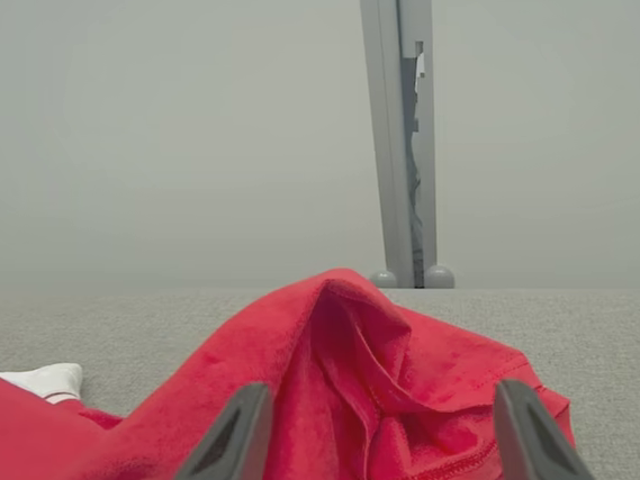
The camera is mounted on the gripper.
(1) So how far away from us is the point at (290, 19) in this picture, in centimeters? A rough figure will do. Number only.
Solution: 65
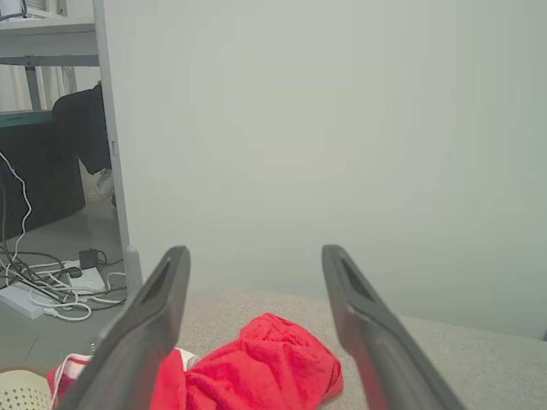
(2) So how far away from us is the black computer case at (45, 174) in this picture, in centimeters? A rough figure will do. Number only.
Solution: 150
